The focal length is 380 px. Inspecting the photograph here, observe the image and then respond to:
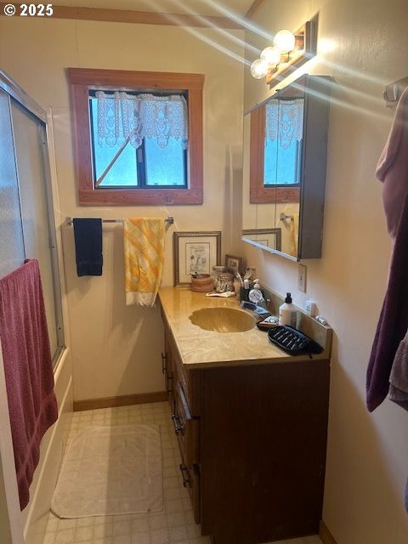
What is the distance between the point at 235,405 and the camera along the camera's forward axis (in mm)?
1468

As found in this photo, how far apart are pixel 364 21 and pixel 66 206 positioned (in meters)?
1.84

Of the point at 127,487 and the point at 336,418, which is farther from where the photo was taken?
the point at 127,487

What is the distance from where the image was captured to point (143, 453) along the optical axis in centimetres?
219

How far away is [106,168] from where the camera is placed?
242 cm

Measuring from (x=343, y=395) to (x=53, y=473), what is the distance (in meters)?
1.45

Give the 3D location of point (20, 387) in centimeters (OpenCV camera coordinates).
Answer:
(-65, 41, 135)

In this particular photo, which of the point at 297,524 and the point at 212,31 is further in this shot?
the point at 212,31

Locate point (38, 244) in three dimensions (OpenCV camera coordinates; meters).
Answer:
(-0.88, -0.15, 2.01)

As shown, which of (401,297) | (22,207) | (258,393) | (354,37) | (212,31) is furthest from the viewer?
(212,31)

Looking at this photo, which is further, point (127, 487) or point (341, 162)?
point (127, 487)

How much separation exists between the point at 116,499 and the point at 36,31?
257cm

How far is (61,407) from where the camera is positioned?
2.14 metres

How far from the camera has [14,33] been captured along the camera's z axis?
2135 mm

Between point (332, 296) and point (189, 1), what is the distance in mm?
1831

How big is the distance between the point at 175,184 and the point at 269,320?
3.95 ft

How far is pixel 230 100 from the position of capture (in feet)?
8.00

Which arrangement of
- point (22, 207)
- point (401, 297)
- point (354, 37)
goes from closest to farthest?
point (401, 297) < point (354, 37) < point (22, 207)

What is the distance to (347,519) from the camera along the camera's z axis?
4.75 feet

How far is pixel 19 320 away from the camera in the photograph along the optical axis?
138 cm

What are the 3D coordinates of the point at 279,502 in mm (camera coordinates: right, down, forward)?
(317, 974, 1592)

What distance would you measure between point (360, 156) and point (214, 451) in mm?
1213

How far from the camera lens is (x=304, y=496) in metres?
1.61
